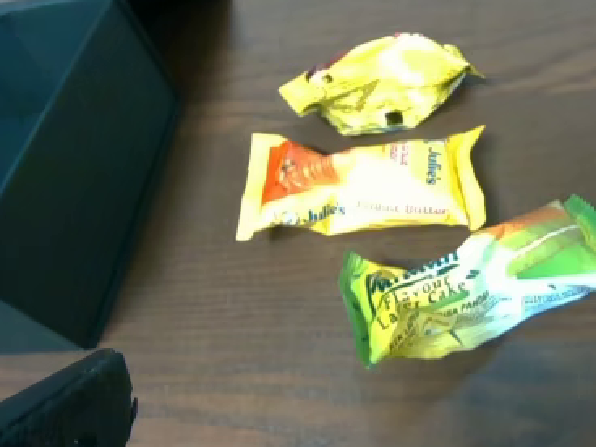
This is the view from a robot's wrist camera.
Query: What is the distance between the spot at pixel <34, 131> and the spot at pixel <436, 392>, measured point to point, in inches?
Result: I get 7.9 inches.
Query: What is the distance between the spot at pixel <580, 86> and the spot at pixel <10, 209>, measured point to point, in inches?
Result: I get 11.2 inches.
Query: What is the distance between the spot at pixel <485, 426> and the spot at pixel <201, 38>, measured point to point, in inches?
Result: I get 13.1 inches.
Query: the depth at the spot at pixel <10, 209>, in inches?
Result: Estimated at 9.0 inches.
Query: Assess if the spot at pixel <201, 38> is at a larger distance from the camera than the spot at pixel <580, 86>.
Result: Yes
